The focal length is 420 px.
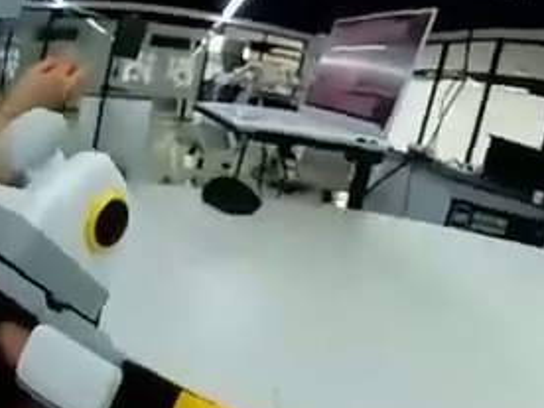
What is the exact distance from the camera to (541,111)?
11.284 feet

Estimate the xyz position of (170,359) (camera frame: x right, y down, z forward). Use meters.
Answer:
(-0.062, 0.090, 0.229)

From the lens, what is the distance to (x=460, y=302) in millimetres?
410

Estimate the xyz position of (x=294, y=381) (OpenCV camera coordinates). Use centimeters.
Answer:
(1.3, 10.6, 23.2)

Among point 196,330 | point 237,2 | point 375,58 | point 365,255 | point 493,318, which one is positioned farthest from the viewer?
point 237,2

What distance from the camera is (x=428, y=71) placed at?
16.274ft

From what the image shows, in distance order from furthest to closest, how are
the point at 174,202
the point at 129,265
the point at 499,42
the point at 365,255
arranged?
the point at 499,42 > the point at 174,202 > the point at 365,255 > the point at 129,265

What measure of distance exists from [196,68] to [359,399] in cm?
578.3

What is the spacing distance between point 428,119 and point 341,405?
5193mm

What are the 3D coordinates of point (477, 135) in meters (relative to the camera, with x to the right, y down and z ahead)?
(2.238, -0.856, 4.192)

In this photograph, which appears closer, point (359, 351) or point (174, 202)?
point (359, 351)

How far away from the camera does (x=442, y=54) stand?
4757 mm

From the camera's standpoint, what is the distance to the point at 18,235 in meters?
0.123

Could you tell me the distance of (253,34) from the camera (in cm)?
543.6

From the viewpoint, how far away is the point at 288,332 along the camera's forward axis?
11.23 inches

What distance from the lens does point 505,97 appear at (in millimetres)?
3873

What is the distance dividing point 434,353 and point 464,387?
0.043 meters

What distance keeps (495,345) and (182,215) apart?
37.2 centimetres

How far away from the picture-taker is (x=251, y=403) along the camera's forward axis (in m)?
0.205

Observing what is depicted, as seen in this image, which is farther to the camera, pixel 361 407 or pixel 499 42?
pixel 499 42

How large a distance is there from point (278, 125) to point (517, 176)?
9.611 ft

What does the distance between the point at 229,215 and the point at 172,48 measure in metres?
5.537

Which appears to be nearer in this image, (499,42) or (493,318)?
(493,318)
